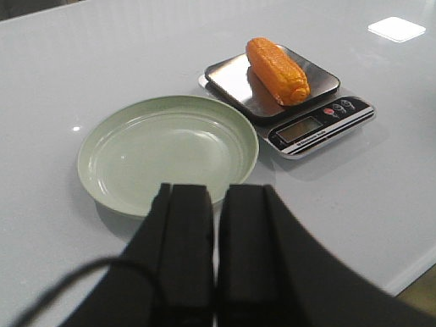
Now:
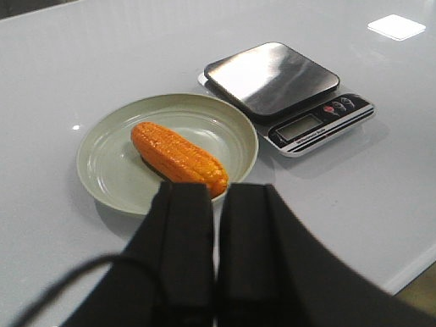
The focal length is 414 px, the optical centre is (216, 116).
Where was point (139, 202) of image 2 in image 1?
[139, 203]
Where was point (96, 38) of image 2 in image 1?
[97, 39]
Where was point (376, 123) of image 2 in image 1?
[376, 125]
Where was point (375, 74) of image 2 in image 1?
[375, 77]
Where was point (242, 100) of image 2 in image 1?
[242, 102]
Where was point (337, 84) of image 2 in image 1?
[337, 86]
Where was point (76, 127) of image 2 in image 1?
[76, 128]
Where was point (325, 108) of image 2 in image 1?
[325, 111]
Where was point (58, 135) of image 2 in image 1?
[59, 137]
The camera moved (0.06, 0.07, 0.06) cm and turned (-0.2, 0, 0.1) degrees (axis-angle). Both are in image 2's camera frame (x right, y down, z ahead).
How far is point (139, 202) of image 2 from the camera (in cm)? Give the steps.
Same point in image 1: (139, 203)
Lens distortion: small
Corrected for the turn = (139, 203) rotated by (0.2, 0, -0.1) degrees = (139, 202)
Parallax in x = 139 - 139 = 0 px, too small to triangulate
Depth by eye ≈ 41.7 cm
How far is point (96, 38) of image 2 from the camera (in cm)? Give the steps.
Same point in image 1: (97, 39)
Lens distortion: small
Corrected for the turn = (97, 39) rotated by (0.2, 0, -0.1) degrees = (97, 38)
Parallax in x = 97 - 96 = 1 px, too small to triangulate
Depth by eye ≈ 73.4 cm
